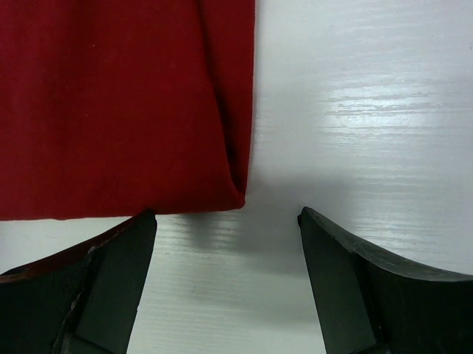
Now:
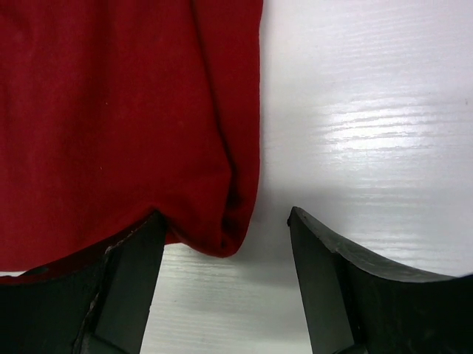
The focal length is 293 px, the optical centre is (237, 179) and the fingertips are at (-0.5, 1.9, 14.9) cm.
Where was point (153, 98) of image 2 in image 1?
[143, 40]
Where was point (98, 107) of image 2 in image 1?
[83, 49]
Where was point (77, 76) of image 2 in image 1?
[62, 14]
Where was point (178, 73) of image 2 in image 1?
[170, 10]
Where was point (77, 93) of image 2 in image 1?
[60, 32]
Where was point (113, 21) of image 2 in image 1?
out of view
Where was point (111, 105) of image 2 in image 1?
[99, 47]
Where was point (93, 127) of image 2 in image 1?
[78, 71]
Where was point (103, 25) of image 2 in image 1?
out of view
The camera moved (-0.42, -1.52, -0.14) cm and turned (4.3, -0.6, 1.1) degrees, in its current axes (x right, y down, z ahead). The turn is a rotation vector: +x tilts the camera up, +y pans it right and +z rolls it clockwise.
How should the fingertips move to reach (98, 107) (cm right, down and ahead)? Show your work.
In image 1: (83, 49)
Lens distortion: small
With the camera's turn undone = (83, 49) rotated by (-4.3, 0.6, -1.1) degrees = (89, 78)
Shift in y = 78 − 107 = -29 px
Pixels from centre = 78 − 179 = -101 px
Depth = (focal length × move down − pixels from centre × move ahead) ÷ shift = (293 × (-1.52) − (-101) × (-0.14)) ÷ (-29) = (-445.36 − 14.14) ÷ (-29) = -459.5 ÷ (-29) = 15.8 cm
Right of the camera = (x − centre x) × depth ÷ focal length = (98 − 237) × 15.8 ÷ 293 = -7.5 cm
Down from the camera = (y − centre y) × depth ÷ focal length = (107 − 179) × 15.8 ÷ 293 = -3.9 cm
Offset = (right, down, depth) − fingertips = (-7.5, -3.9, 15.8) − (-0.5, 1.9, 14.9) = (-7.0, -5.8, 0.9) cm
If I closed now, would that point be between the fingertips? no
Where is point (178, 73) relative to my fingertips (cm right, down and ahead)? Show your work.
In image 1: (170, 10)
Lens distortion: small
With the camera's turn undone = (170, 10) rotated by (-4.3, 0.6, -1.1) degrees = (173, 40)
Shift in y = 40 − 73 = -33 px
Pixels from centre = 40 − 179 = -139 px
Depth = (focal length × move down − pixels from centre × move ahead) ÷ shift = (293 × (-1.52) − (-139) × (-0.14)) ÷ (-33) = (-445.36 − 19.46) ÷ (-33) = -464.82 ÷ (-33) = 14.1 cm
Right of the camera = (x − centre x) × depth ÷ focal length = (178 − 237) × 14.1 ÷ 293 = -2.8 cm
Down from the camera = (y − centre y) × depth ÷ focal length = (73 − 179) × 14.1 ÷ 293 = -5.1 cm
Offset = (right, down, depth) − fingertips = (-2.8, -5.1, 14.1) − (-0.5, 1.9, 14.9) = (-2.3, -7.0, -0.8) cm
If I closed now, would that point be between the fingertips? no
